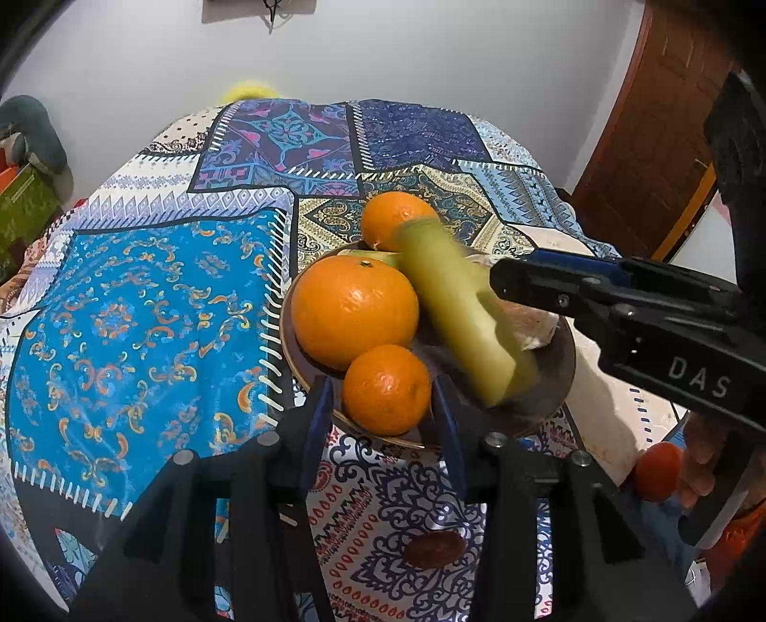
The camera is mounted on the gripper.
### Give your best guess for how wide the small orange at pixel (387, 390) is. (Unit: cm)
3.4 centimetres.

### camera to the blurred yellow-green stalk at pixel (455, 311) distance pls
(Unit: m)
0.139 metres.

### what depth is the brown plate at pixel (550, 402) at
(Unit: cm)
13.6 centimetres.

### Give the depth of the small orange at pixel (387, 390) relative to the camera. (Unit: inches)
3.9 inches.

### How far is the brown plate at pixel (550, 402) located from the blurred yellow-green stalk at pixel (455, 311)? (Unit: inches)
2.9 inches.

